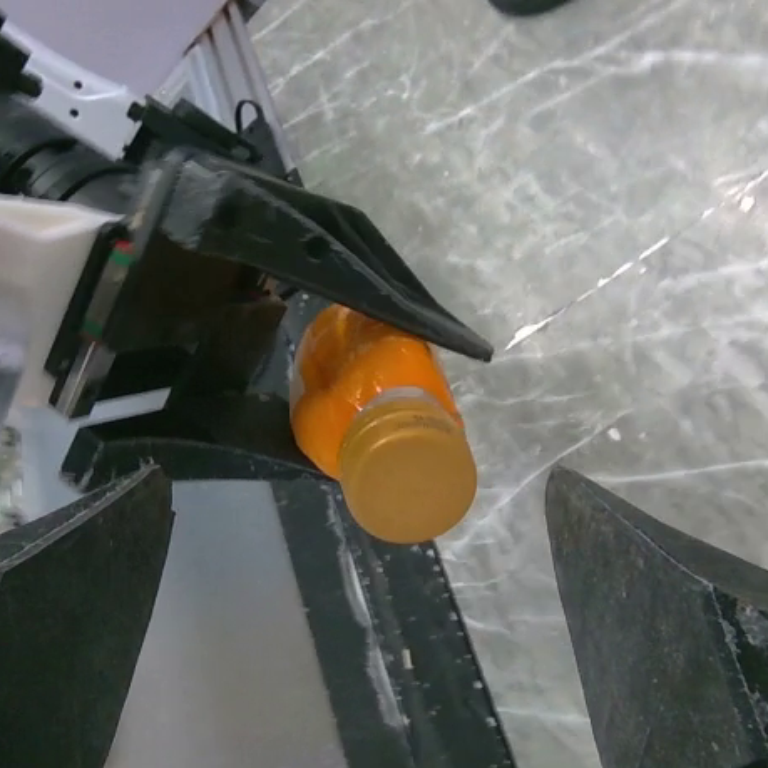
How far should you strafe to line up with the stubby orange plastic bottle?
That's 0.3 centimeters to the right.
Left or right: which way must the jaws travel to line up with the cap at [409, 472]?
Going by the photo, right.
how far till the fingertips are even with the stubby orange plastic bottle
3.9 centimeters along the approach axis.
In the approach direction, what's the distance between the fingertips and the cap at [409, 472]?
2.3 centimeters from the fingertips.
